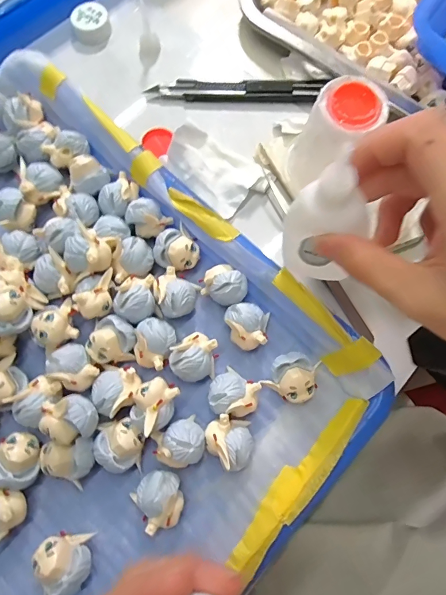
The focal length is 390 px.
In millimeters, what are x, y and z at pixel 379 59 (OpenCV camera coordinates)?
(117, -178, 292)

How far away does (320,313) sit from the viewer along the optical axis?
0.730 feet

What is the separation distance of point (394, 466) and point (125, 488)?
0.234 metres

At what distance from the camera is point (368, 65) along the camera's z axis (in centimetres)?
29.2

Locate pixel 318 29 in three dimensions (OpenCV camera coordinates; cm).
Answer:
(7.4, -20.9, 30.5)

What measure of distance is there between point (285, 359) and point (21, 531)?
17.4cm

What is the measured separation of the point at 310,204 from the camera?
0.181m

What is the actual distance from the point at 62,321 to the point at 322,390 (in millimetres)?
157

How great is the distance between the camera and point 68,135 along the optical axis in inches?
10.25

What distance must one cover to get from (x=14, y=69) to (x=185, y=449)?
27.6cm

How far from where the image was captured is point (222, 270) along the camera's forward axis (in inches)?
9.49

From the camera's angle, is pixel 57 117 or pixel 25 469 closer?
pixel 25 469

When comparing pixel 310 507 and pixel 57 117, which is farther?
pixel 57 117

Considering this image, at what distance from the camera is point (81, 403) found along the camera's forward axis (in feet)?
0.672

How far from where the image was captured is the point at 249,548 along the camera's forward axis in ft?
0.631

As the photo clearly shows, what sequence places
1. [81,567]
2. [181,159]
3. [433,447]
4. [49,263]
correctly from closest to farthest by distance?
[81,567] < [49,263] < [181,159] < [433,447]

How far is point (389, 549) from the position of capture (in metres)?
0.261

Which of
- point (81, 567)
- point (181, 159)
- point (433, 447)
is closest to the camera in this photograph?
point (81, 567)

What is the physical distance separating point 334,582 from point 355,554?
2.3 centimetres

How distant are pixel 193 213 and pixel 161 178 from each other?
0.106 feet

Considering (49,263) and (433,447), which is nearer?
(49,263)

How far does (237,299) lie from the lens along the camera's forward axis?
9.23 inches

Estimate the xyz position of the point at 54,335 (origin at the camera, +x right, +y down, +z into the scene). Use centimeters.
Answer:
(-9.5, 2.1, 22.0)
